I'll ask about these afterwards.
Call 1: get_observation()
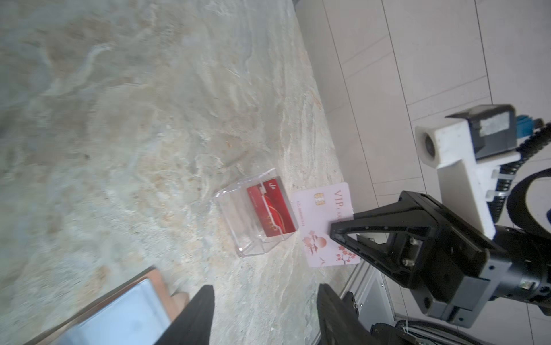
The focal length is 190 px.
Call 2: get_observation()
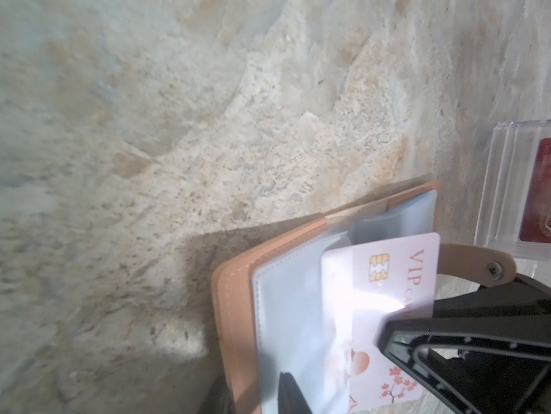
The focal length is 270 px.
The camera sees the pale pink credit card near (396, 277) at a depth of 12.5 centimeters.
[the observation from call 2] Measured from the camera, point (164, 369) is 7.3 centimeters away.
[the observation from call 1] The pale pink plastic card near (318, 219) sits 20.3 centimeters from the camera.
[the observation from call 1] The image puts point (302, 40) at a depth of 53.1 centimeters.
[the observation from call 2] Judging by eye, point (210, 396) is 7.4 centimeters from the camera.
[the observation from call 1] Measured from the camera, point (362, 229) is 18.7 centimeters away.
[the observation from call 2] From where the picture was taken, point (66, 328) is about 5.7 centimeters away.
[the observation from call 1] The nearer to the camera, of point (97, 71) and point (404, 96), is point (97, 71).
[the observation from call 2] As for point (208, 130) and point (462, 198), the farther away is point (462, 198).
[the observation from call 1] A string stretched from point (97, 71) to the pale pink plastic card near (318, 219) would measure 29.0 centimeters.
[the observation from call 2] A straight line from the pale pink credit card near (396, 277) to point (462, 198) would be 13.6 centimeters long.
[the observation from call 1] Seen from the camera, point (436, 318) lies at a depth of 14.8 centimeters.
